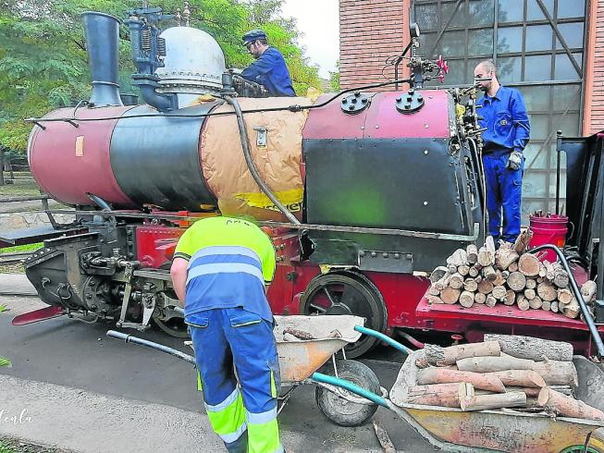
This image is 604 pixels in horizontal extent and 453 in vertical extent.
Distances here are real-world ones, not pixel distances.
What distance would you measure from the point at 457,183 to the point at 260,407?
6.85 feet

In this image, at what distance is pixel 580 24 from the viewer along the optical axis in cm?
808

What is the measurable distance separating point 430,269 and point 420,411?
1544 mm

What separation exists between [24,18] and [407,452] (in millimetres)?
12948

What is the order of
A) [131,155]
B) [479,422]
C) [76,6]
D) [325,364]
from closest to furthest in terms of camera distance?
[479,422]
[325,364]
[131,155]
[76,6]

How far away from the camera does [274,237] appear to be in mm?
4403

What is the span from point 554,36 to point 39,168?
299 inches

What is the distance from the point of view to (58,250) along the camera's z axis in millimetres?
5076

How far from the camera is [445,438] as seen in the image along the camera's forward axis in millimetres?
2671

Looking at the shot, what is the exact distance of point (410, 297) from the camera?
13.9 ft

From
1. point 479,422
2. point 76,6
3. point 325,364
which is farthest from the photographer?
point 76,6

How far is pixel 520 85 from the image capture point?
334 inches

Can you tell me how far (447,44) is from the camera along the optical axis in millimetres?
8779

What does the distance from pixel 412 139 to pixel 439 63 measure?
1.44 meters

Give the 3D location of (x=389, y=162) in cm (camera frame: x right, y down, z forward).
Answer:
(65, -48, 391)

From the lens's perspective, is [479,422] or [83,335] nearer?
[479,422]

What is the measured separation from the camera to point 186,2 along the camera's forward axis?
11455 mm

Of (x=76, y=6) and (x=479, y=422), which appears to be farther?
(x=76, y=6)

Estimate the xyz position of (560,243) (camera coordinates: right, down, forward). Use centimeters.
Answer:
(237, 16, 483)

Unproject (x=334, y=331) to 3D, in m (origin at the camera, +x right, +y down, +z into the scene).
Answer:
(0.20, 0.65, 3.28)

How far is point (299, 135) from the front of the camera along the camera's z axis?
423 cm

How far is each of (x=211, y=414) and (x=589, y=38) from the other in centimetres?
781

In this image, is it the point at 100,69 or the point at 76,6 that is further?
the point at 76,6
